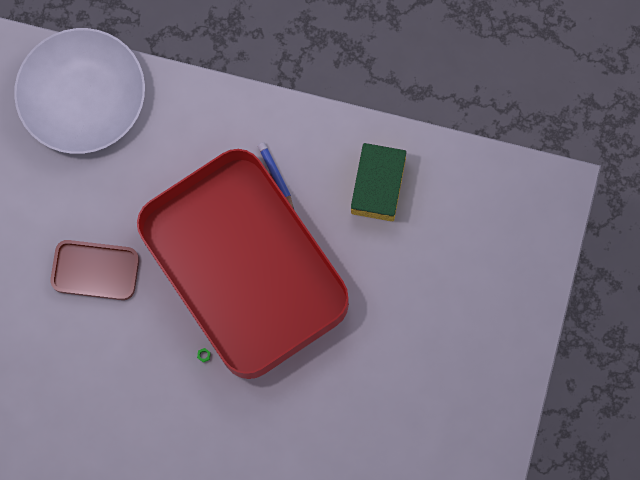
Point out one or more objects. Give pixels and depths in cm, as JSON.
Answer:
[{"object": "bin", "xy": [243, 263], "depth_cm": 229.7}, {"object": "tray", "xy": [94, 270], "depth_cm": 230.0}]

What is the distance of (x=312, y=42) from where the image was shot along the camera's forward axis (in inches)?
128.62

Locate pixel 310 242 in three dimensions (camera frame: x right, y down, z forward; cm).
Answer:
(-1.3, 0.3, 229.8)

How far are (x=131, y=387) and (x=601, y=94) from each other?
1314 millimetres

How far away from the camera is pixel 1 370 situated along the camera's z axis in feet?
7.47

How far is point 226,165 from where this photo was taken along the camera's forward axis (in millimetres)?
2326

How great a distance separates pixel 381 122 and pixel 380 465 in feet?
1.50

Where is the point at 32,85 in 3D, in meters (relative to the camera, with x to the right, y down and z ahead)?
(-0.387, -0.208, 2.343)

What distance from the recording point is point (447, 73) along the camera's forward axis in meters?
3.25

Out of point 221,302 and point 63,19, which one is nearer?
point 221,302

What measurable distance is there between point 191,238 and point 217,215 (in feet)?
0.15

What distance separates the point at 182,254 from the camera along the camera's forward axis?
7.552 ft

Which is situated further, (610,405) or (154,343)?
(610,405)

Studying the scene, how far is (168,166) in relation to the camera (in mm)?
2331

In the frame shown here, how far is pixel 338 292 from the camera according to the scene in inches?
89.97

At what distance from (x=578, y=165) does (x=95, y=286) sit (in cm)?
65.9

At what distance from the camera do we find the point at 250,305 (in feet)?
7.50
